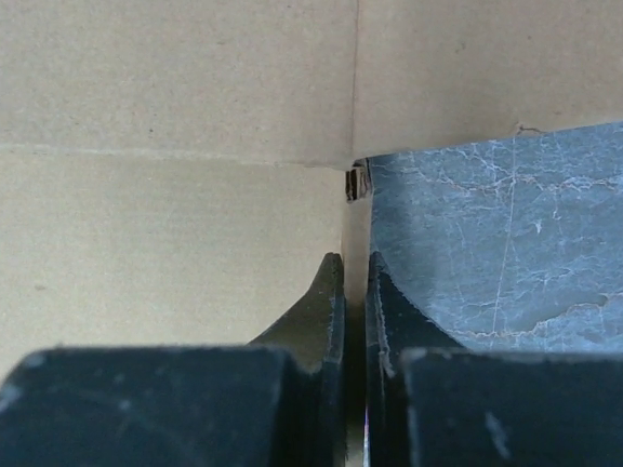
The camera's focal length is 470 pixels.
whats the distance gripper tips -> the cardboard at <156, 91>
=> 0.084 meters
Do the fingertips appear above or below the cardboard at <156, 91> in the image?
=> below
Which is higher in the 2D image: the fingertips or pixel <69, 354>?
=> the fingertips
